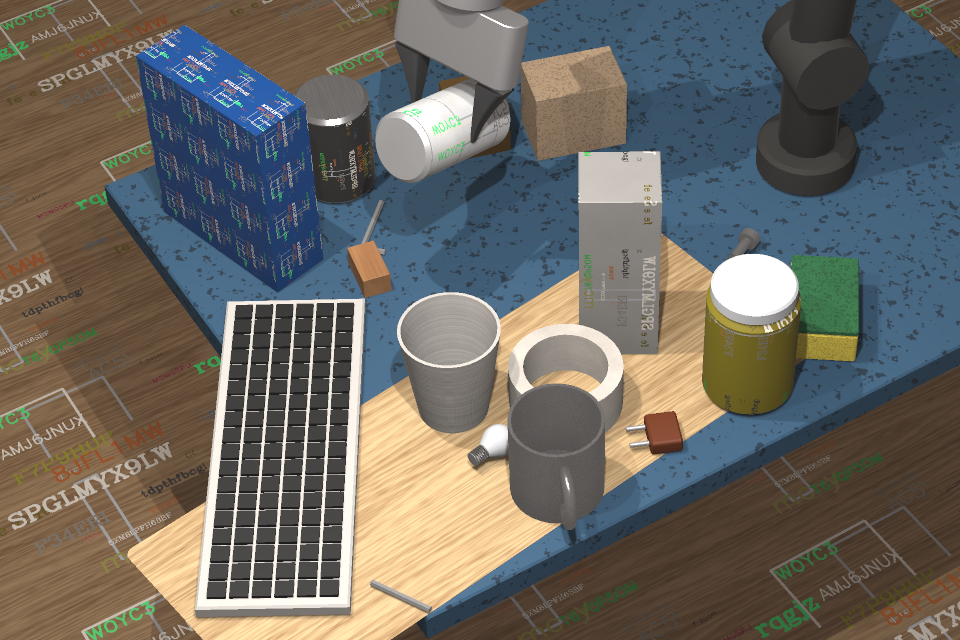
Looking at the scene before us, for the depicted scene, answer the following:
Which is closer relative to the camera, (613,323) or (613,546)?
(613,323)

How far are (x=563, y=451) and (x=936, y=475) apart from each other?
92.6cm

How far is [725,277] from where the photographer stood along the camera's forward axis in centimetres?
205.6

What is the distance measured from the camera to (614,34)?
2.491 meters

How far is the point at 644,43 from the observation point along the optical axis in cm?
247.9

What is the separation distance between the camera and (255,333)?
2.190m

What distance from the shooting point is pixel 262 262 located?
2232mm

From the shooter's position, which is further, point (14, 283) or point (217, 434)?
point (14, 283)

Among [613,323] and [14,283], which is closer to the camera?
[613,323]

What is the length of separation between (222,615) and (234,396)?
0.769 ft

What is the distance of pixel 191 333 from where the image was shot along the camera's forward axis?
308.6cm

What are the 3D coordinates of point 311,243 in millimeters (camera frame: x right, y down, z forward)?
(-160, -73, 2245)

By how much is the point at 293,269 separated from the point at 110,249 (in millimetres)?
1007

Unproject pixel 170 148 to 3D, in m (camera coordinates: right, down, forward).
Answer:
(-0.293, -0.162, 2.237)

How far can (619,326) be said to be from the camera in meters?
2.148

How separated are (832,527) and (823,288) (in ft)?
2.379

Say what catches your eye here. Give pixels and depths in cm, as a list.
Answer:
- jar (751, 334): 203.7 cm
- sponge (827, 307): 215.3 cm

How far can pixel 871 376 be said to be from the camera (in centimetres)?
214.8
